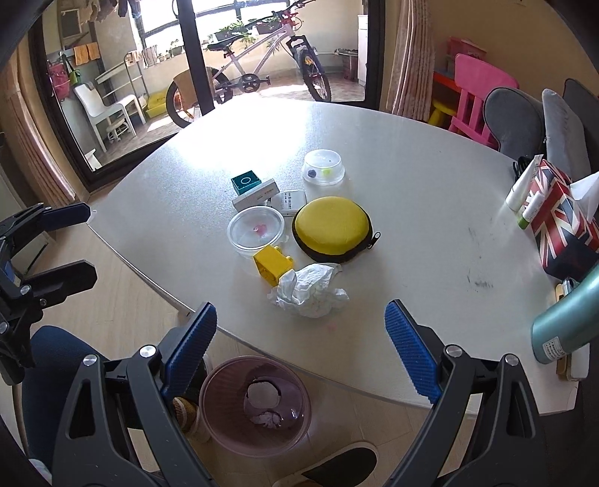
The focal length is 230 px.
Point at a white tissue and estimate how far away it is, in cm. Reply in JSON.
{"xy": [304, 291], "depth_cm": 17.3}
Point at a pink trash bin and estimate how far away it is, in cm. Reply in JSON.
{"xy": [225, 418], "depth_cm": 38.8}
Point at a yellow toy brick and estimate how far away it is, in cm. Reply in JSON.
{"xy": [273, 264], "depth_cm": 19.3}
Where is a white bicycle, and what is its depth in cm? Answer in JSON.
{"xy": [300, 50], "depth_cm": 120.3}
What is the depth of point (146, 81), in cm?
184.6
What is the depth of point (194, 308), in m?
0.20
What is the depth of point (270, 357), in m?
0.18
